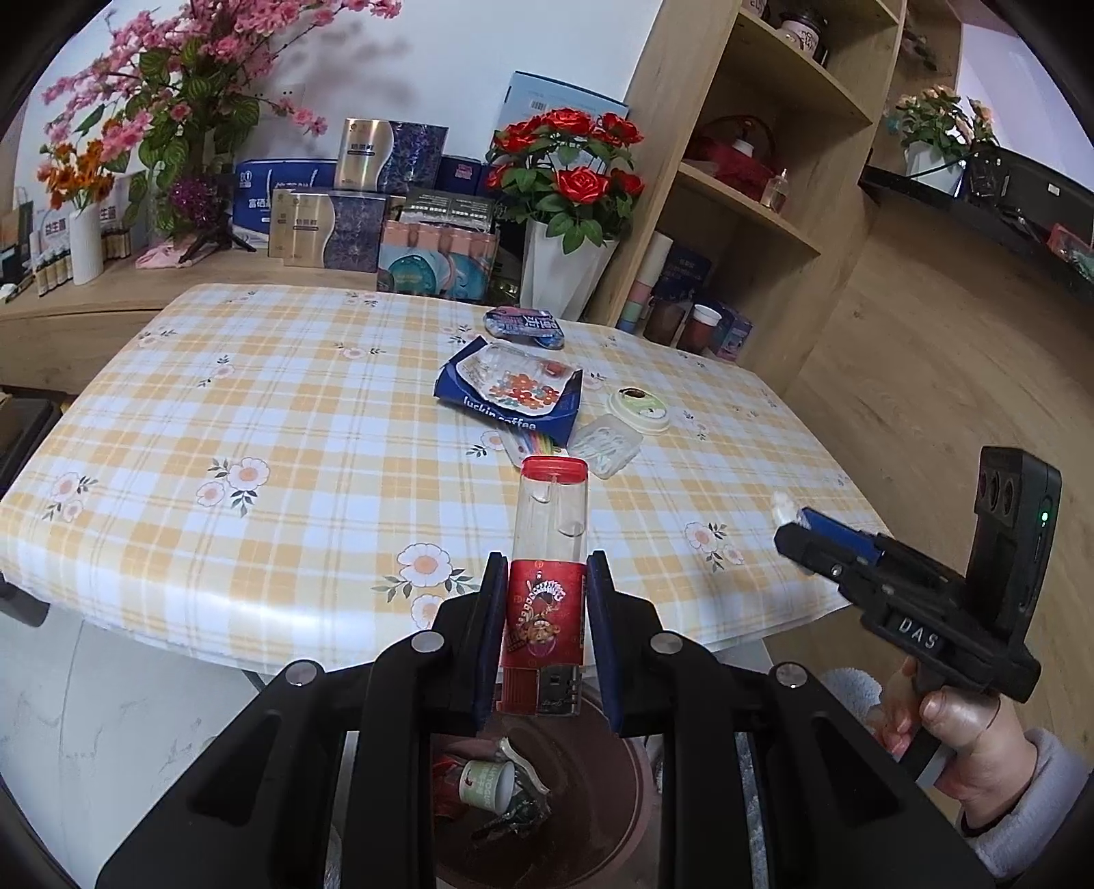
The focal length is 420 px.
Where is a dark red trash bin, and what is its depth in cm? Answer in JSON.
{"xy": [616, 807], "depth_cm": 34.0}
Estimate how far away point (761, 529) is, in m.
0.440
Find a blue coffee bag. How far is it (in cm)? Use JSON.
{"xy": [510, 394], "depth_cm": 42.2}
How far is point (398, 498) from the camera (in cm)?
32.6
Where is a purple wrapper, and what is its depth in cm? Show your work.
Location: (525, 323)
Edges: (484, 320), (563, 332)
Size in the image = √((563 − 484)² + (332 − 320)²) = 80 px
Real size ≈ 12.1 cm
Depth = focal length × real size / size in the image = 420 × 12.1 / 80 = 63.5 cm
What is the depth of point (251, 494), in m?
0.275
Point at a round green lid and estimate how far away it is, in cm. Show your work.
Location: (640, 409)
Edges: (612, 392), (668, 426)
Size in the image = √((668 − 612)² + (426 − 392)²) = 66 px
Real size ≈ 8.4 cm
Depth = focal length × real size / size in the image = 420 × 8.4 / 66 = 53.5 cm
